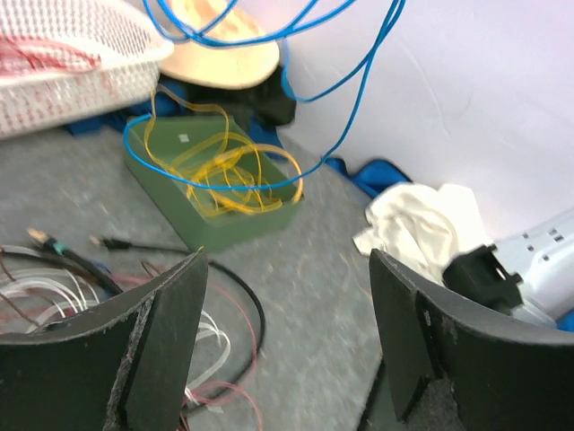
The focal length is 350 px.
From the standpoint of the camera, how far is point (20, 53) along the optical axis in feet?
1.689

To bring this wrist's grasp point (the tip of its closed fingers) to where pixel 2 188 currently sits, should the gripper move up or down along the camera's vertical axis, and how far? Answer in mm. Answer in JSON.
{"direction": "up", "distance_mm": 50}

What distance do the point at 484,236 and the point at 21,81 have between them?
0.709m

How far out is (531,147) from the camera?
631 millimetres

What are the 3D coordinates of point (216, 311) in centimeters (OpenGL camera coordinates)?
(-8.3, -10.3, -38.6)

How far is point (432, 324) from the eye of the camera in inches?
3.31

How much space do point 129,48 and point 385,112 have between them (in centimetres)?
48.9

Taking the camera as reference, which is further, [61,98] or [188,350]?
[61,98]

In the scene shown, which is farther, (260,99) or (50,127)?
(260,99)

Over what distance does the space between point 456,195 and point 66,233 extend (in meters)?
0.657

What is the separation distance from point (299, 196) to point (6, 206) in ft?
1.141

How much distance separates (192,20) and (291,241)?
434 millimetres

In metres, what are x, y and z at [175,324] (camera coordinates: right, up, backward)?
(-0.036, -0.033, -0.108)

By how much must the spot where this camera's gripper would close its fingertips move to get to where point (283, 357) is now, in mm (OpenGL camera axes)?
(-7, -134, -232)

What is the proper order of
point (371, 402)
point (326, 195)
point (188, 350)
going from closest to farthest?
1. point (188, 350)
2. point (371, 402)
3. point (326, 195)

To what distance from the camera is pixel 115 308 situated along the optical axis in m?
0.087

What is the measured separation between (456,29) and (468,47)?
3.8cm

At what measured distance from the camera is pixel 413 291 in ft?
0.324

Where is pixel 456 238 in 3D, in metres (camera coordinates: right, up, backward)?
(0.271, -0.035, -0.577)

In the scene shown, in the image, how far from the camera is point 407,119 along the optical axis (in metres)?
0.708

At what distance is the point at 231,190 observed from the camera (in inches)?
21.56

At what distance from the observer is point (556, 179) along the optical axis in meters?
0.631

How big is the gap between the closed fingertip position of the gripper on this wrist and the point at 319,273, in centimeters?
36.4

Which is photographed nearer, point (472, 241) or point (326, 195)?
point (472, 241)

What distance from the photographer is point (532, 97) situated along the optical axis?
60.2 centimetres

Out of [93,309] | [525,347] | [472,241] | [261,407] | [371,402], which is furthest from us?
[472,241]

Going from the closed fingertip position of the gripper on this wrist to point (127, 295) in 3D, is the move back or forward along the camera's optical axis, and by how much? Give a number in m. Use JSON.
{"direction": "back", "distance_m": 0.053}
